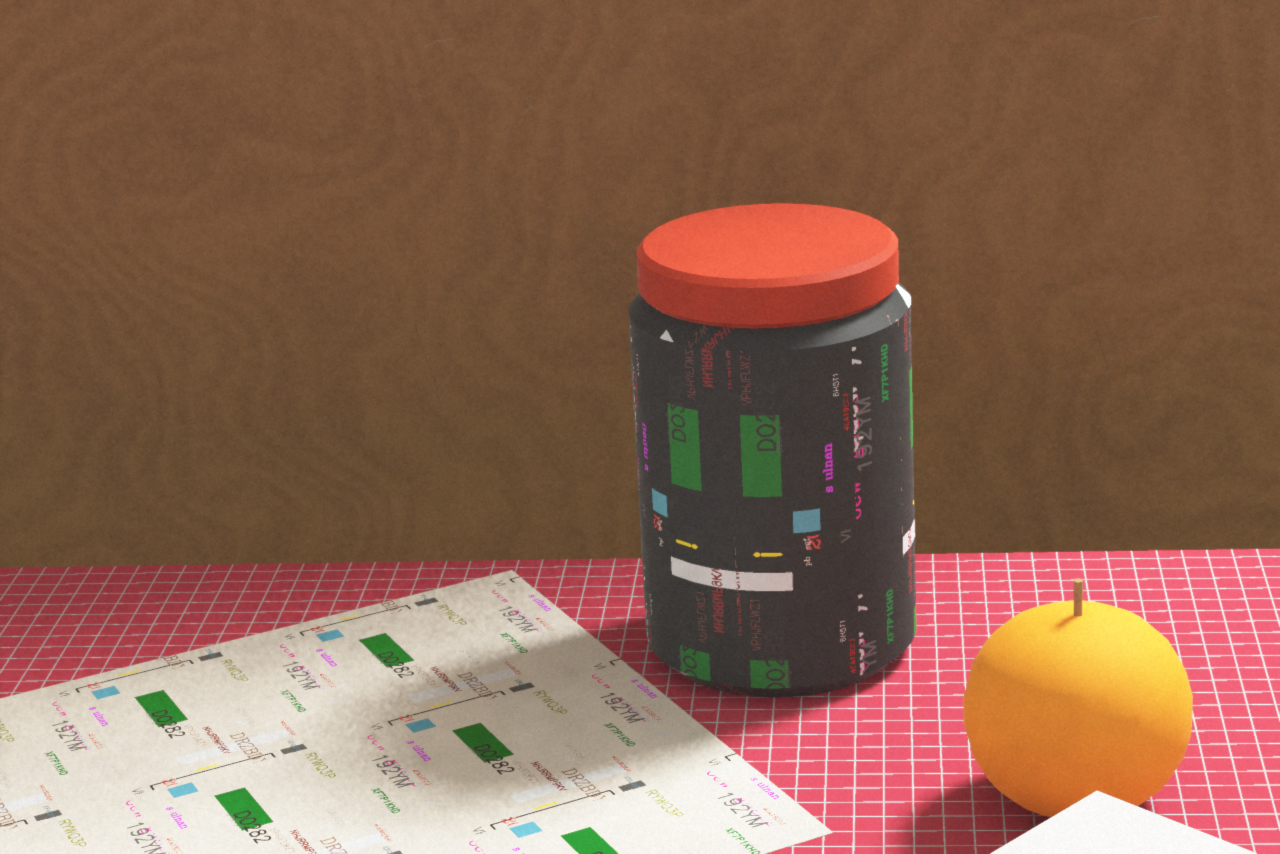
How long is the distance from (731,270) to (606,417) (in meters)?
0.257

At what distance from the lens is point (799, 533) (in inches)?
32.60

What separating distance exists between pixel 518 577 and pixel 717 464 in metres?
0.142

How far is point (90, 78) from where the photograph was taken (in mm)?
1032

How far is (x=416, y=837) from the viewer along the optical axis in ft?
2.574

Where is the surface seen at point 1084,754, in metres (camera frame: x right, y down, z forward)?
(0.117, 0.086, 0.745)

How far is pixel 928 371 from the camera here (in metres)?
1.047

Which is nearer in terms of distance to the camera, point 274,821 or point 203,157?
point 274,821

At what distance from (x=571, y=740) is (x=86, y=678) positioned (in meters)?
0.164

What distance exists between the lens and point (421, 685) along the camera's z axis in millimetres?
873

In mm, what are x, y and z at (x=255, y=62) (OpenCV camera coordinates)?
(-139, -132, 1025)

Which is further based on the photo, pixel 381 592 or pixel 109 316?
pixel 109 316

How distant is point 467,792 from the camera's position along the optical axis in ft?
2.649

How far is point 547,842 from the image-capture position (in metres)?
0.778

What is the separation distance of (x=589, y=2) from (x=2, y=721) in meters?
0.331

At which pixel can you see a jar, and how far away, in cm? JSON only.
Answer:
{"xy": [774, 447], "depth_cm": 81.8}

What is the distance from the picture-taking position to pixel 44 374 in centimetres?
107.6

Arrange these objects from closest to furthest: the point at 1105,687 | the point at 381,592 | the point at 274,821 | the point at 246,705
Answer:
the point at 1105,687
the point at 274,821
the point at 246,705
the point at 381,592
